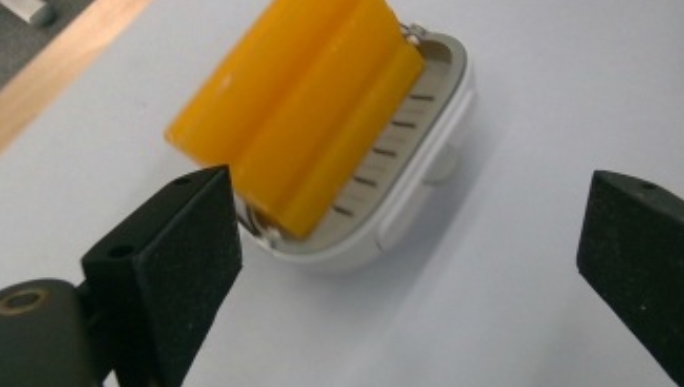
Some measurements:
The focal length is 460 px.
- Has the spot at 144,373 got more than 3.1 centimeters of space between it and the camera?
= yes
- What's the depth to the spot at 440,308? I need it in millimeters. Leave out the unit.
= 222
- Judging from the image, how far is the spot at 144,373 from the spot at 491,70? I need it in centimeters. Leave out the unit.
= 24.6
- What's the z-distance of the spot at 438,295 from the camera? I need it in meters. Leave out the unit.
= 0.224
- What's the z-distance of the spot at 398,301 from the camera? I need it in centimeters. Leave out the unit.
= 22.7
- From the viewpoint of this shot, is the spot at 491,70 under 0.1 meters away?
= no
